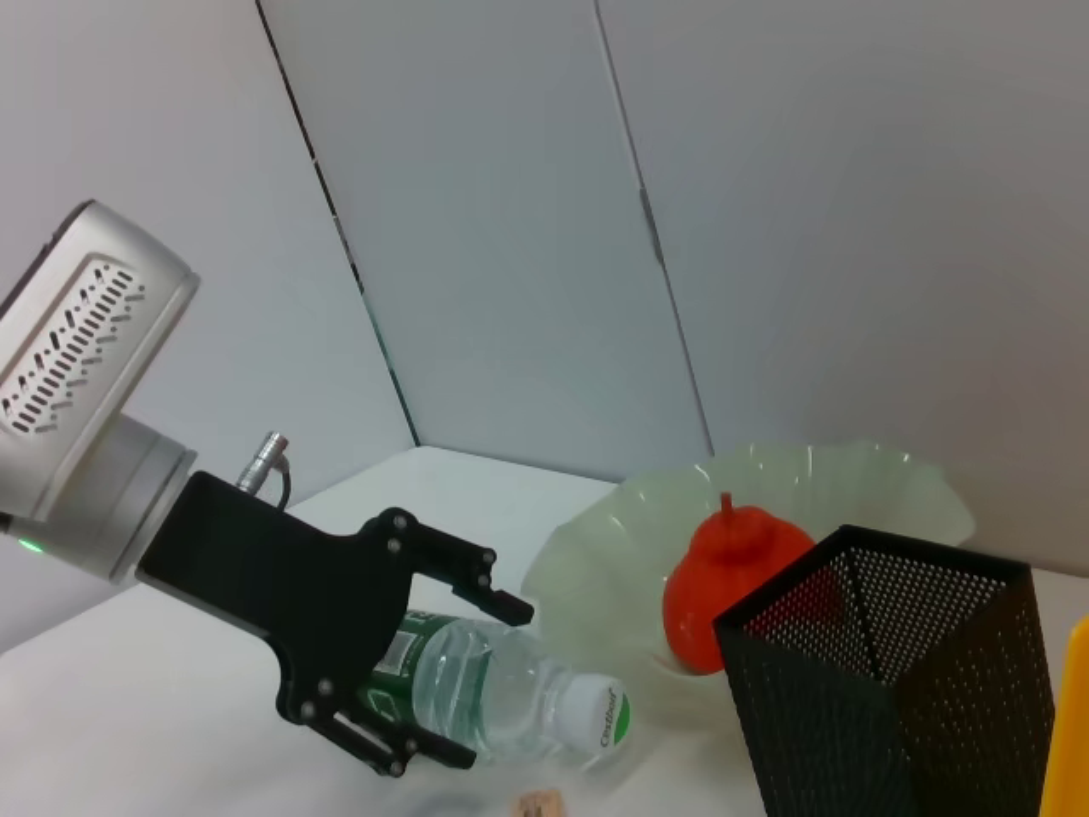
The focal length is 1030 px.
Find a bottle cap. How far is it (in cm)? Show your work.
Pixel: (591, 707)
Edge pixels: (590, 752), (596, 674)
Span in pixels = sqrt((596 - 590)^2 + (752 - 674)^2) = 78 px
Real span ≈ 3.2 cm
Distance = focal length * real span / span in pixels = 1030 * 3.2 / 78 = 42.3 cm
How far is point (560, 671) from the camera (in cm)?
46.5
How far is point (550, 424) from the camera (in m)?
0.814
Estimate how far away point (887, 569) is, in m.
0.366
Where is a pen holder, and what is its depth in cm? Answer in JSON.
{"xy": [890, 685], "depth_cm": 28.2}
